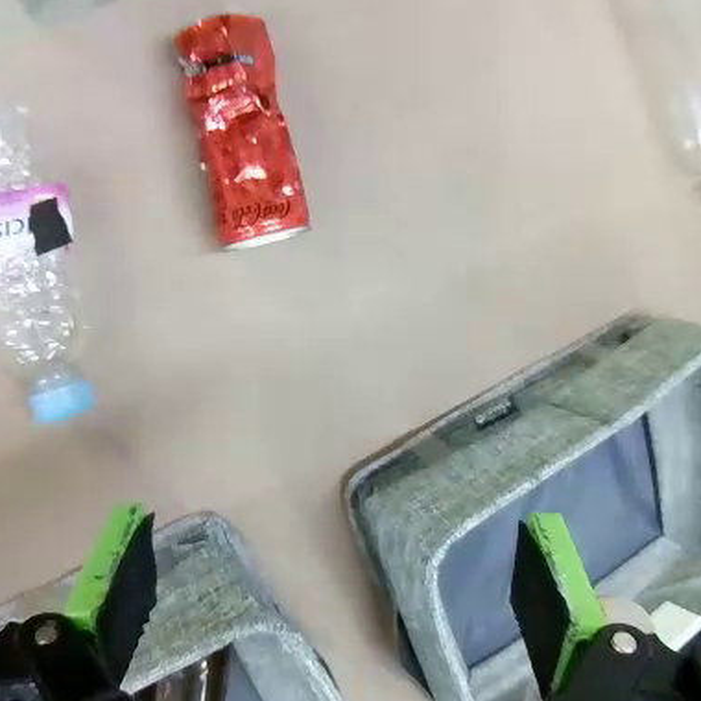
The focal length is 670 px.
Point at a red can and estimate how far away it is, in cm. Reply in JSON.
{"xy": [225, 50], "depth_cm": 32.0}
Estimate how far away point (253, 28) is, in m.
0.328
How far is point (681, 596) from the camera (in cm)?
45.4
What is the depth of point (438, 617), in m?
0.320
